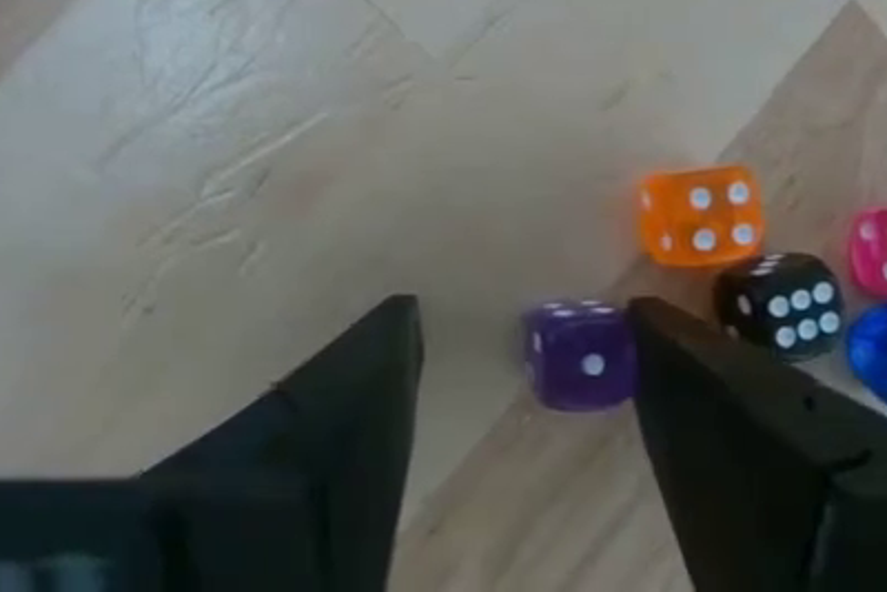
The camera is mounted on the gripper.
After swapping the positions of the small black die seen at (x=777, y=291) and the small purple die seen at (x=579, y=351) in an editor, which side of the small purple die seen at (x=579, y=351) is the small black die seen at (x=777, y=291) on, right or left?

left

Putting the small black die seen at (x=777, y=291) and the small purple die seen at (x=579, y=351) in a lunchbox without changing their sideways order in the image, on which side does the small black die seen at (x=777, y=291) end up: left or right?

right

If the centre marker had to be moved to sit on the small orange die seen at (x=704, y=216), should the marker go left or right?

right

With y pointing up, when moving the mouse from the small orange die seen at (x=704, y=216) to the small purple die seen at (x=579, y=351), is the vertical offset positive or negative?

negative

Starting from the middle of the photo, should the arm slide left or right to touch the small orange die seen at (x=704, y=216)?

right

